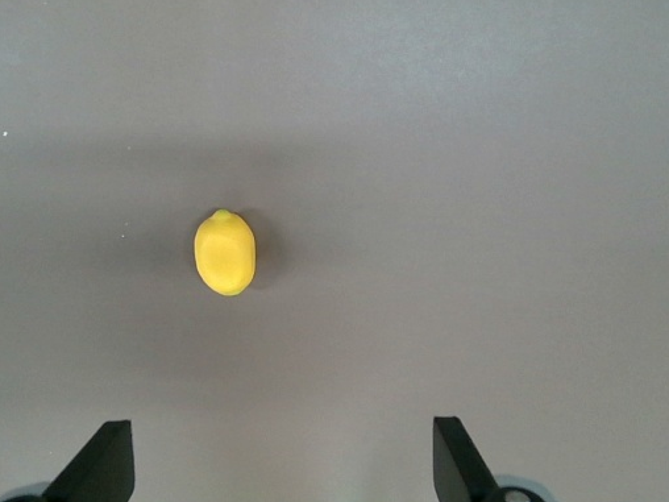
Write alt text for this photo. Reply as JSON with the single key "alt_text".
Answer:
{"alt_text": "A yellow lemon on a plain grey surface, seen from above between two black gripper fingers."}
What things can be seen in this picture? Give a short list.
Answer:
A lemon, two black gripper fingers, a grey surface
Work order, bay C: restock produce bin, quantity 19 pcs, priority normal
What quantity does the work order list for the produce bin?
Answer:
19 pcs
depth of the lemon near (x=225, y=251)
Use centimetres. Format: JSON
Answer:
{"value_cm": 50.3}
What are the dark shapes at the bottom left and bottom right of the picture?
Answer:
They look like the two black fingers of a gripper.
